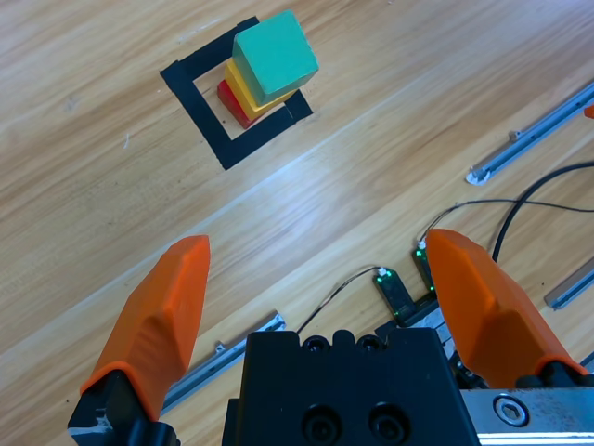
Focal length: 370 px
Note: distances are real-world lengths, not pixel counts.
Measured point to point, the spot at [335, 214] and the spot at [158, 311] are 29 cm apart.
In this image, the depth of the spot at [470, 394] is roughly 7 cm.
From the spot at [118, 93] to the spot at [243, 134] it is 11 cm.
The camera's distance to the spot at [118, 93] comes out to 32 cm.
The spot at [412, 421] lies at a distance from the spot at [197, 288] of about 8 cm.
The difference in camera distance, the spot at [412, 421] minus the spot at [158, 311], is -3 cm.
